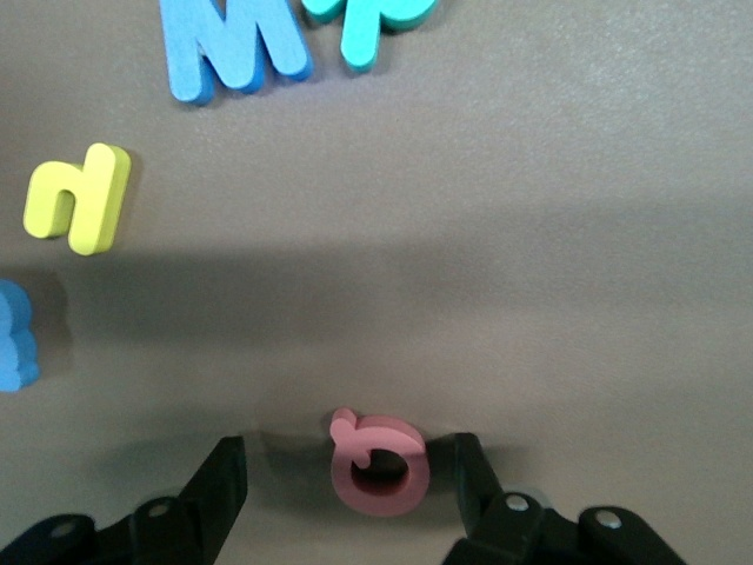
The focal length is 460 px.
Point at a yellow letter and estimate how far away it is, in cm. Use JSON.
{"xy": [77, 199], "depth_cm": 13.1}
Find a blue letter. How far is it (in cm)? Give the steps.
Pixel: (231, 40)
Endpoints: (166, 54), (303, 38)
Span in pixels = √((303 - 166)² + (54 - 38)²) = 138 px
Real span ≈ 3.7 cm
Depth = focal length × real span / span in pixels = 460 × 3.7 / 138 = 12.3 cm
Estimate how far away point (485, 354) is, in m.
0.139
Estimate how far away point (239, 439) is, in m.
0.148
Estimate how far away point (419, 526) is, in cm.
15.5
